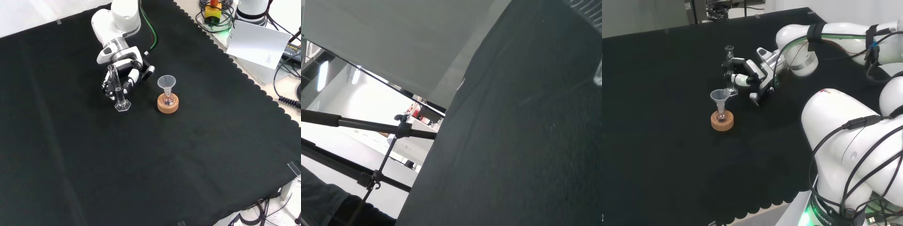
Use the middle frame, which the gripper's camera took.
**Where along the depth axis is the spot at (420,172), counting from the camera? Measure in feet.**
2.0 feet

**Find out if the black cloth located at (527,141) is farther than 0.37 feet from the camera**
yes

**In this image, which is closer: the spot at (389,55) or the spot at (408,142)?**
the spot at (389,55)

